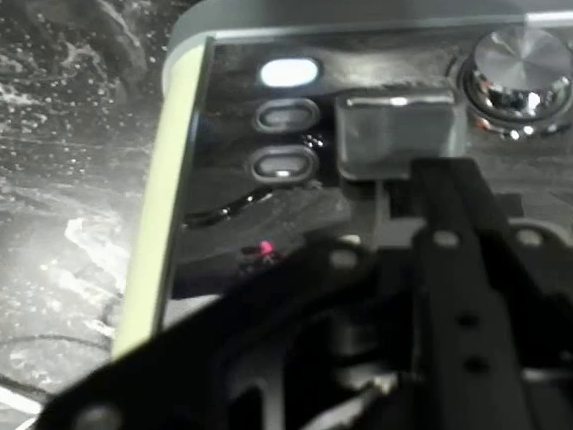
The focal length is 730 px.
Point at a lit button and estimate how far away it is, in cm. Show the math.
Location: (290, 73)
Endpoints: (258, 75), (319, 70)
Size in the image = sqrt((319 - 258)^2 + (75 - 70)^2) = 61 px
Real size: about 1.8 cm
Distance from the camera = focal length * real size / size in the image = 730 * 1.8 / 61 = 21.5 cm
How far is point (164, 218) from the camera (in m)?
0.18
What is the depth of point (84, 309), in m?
0.41
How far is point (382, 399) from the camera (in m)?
0.09
